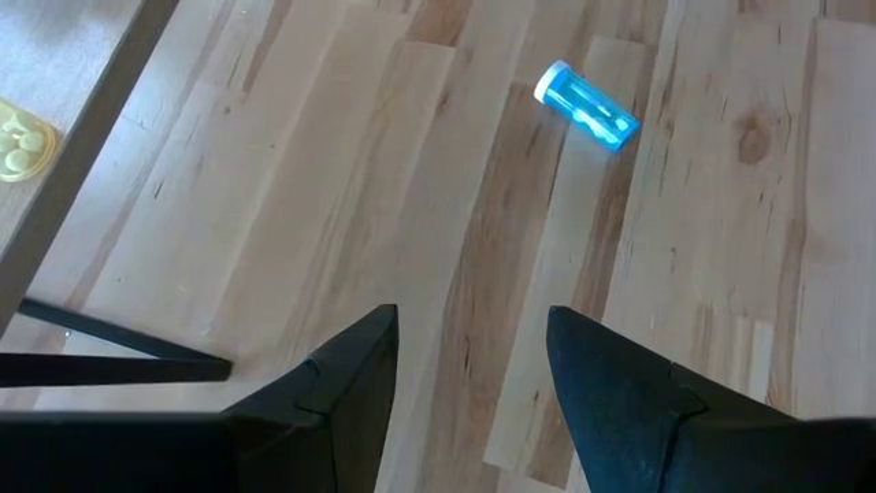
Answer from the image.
### Which direction, right or left, is a sideways-moving arm going if it passes over the white cap at (561, 66) before the pale yellow bottle at (29, 141)?
left

### With image x growing to the right, if the target is the white cap at (561, 66) and the gripper is at the pale yellow bottle at (29, 141), is the error (target x minus gripper x) negative or positive?
positive

### Scanning the photo from top to bottom, do you reach the white cap at (561, 66) after the pale yellow bottle at (29, 141)?
no

